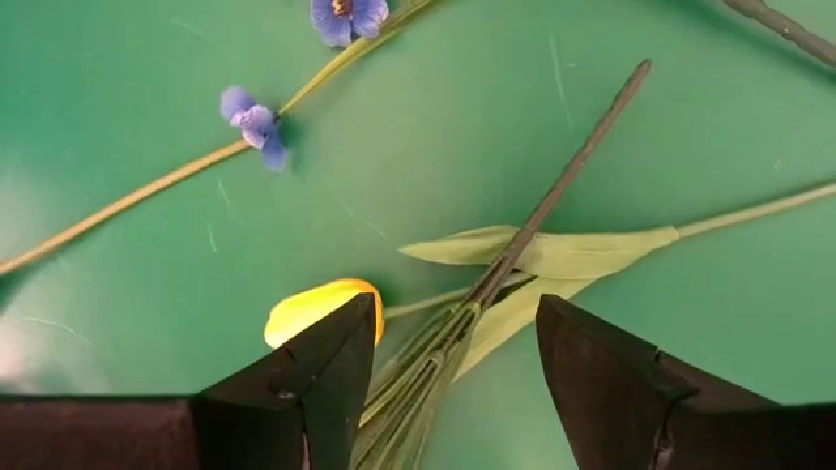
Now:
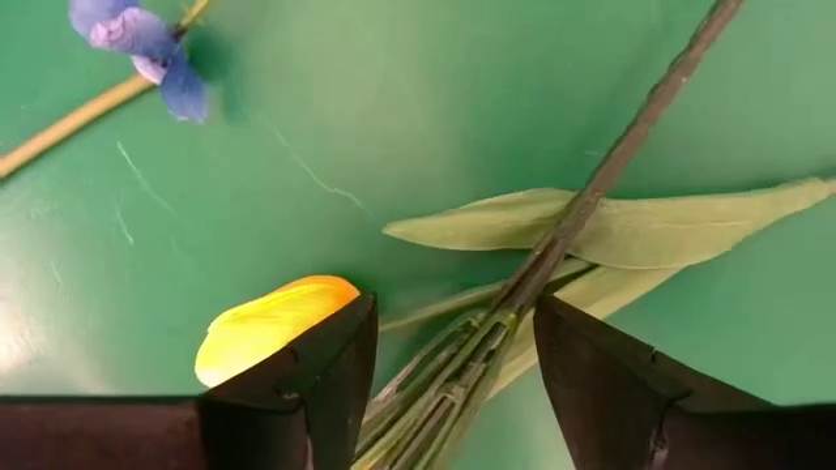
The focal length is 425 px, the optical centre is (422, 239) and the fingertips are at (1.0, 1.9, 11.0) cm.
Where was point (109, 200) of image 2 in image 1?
[204, 220]
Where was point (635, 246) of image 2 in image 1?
[558, 264]
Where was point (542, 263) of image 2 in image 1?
[500, 273]
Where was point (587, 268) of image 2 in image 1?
[530, 278]
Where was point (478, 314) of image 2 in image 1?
[455, 304]
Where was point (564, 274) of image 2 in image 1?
[515, 281]
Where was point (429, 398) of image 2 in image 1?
[419, 362]
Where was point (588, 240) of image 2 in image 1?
[529, 260]
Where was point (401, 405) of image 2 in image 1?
[399, 369]
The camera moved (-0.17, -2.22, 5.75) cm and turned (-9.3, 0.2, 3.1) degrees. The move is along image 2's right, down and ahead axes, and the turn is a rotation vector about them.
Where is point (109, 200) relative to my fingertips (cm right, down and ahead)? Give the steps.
Same point in image 1: (204, 220)
Lens distortion: small
Without the rotation = (204, 220) rotated by (9.3, -0.2, -3.1) degrees = (195, 162)
Shift in x = 195 - 109 = 86 px
Pixels from centre = 195 - 422 = -227 px
Depth = (focal length * move right - pixels from centre * move ahead) / shift = (425 * (-0.17) - (-227) * 5.75) / 86 = (-72.25 - (-1305.25)) / 86 = 1233 / 86 = 14.3 cm
Right of the camera: about -10.7 cm
Down from the camera: about -1.3 cm
From the fingertips = (right, down, depth) - fingertips = (-10.7, -1.3, 14.3) - (1.0, 1.9, 11.0) = (-11.7, -3.2, 3.3) cm
Would the fingertips close on that exact spot? no
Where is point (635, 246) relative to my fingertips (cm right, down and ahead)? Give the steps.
Same point in image 1: (558, 264)
Lens distortion: small
Without the rotation = (558, 264) rotated by (9.3, -0.2, -3.1) degrees = (556, 187)
Shift in x = 556 - 635 = -79 px
Pixels from centre = 556 - 422 = 134 px
Depth = (focal length * move right - pixels from centre * move ahead) / shift = (425 * (-0.17) - 134 * 5.75) / (-79) = (-72.25 - 770.5) / (-79) = -842.75 / (-79) = 10.7 cm
Right of the camera = (x - centre x) * depth / focal length = (635 - 422) * 10.7 / 425 = 5.4 cm
Down from the camera = (y - centre y) * depth / focal length = (246 - 239) * 10.7 / 425 = 0.2 cm
From the fingertips = (right, down, depth) - fingertips = (5.4, 0.2, 10.7) - (1.0, 1.9, 11.0) = (4.4, -1.7, -0.3) cm
Would the fingertips close on that exact spot? maybe
